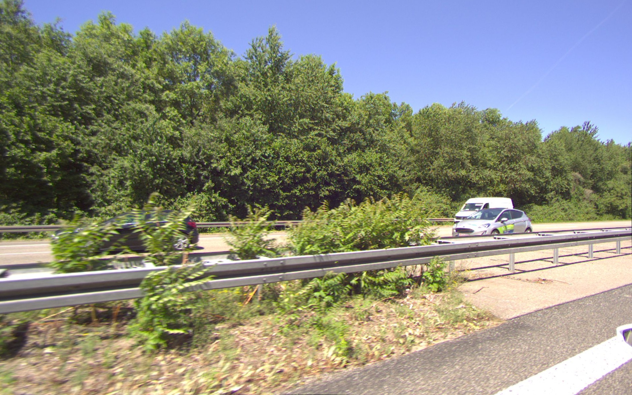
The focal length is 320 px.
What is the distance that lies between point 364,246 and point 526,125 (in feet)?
189

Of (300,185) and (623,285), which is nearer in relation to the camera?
(623,285)

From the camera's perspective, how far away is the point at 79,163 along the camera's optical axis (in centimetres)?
2291

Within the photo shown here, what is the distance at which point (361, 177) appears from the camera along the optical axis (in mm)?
32056

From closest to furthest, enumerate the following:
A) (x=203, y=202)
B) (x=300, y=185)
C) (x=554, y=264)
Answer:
(x=554, y=264) → (x=203, y=202) → (x=300, y=185)

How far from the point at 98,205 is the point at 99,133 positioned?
196 inches

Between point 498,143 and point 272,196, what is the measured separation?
41818 millimetres

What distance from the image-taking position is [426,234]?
5.72 m

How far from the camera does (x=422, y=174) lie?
42730mm

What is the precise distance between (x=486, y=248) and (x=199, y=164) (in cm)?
2337

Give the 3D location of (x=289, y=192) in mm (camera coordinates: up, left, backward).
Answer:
(604, 2501, -28170)

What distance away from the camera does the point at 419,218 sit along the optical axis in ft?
18.3

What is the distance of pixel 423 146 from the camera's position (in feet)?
138

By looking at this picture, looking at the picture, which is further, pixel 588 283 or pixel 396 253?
pixel 588 283

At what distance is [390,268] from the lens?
195 inches

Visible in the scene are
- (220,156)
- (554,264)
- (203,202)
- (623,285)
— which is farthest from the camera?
(220,156)

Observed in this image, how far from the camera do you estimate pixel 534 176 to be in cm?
5498

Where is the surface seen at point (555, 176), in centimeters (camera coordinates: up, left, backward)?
(382, -4129, -5638)

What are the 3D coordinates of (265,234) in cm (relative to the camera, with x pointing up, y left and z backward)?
(-49, 77, -471)

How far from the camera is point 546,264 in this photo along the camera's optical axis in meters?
7.64

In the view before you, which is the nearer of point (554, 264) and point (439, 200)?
point (554, 264)

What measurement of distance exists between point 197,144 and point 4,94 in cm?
1190

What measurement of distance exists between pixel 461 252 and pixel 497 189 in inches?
2094
